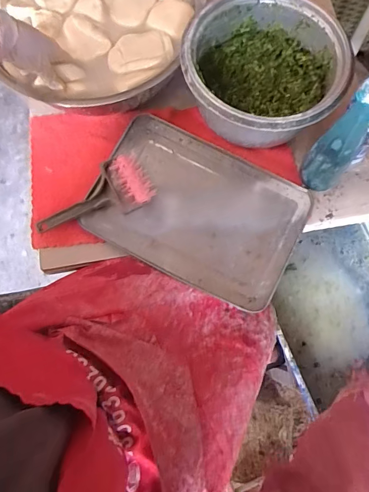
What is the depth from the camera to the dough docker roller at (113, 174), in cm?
62.8
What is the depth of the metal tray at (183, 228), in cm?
64.1
